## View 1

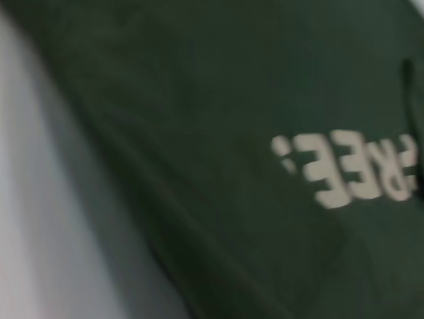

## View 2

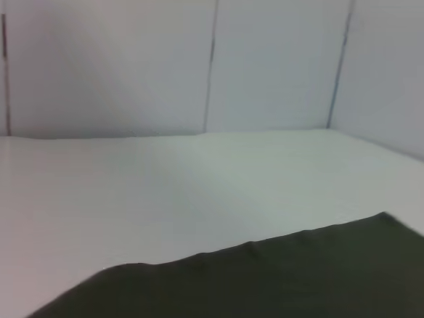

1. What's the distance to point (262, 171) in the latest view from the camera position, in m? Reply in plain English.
0.782 m.
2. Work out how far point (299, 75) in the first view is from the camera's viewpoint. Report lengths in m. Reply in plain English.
The depth is 0.362 m.
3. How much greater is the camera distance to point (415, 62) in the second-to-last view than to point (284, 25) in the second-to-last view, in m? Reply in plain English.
My estimate is 0.109 m.
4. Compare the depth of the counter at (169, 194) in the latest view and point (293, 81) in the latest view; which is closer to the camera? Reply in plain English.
The counter at (169, 194) in the latest view is nearer.
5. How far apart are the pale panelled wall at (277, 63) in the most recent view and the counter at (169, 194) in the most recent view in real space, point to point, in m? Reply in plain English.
That's roughly 0.514 m.
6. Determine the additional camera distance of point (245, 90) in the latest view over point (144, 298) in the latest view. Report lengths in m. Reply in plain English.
0.605 m farther.
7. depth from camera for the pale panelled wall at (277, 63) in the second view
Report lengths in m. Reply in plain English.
Depth: 1.019 m.
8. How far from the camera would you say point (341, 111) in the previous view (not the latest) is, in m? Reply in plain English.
That's 0.374 m.
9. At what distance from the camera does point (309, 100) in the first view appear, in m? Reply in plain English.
It's roughly 0.355 m from the lens.
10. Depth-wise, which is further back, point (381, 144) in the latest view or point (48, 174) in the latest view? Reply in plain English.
Point (381, 144) in the latest view is deeper.
